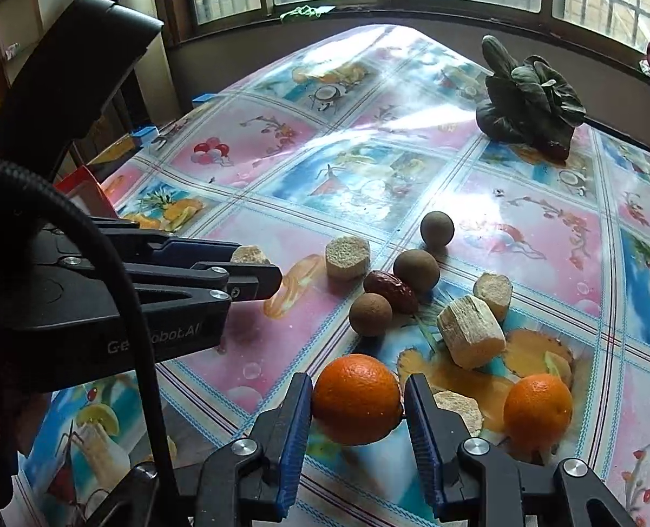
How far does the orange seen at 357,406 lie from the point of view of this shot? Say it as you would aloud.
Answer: one hundred six millimetres
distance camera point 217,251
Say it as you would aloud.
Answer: one hundred seventy-eight millimetres
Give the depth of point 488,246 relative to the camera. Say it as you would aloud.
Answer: two hundred six millimetres
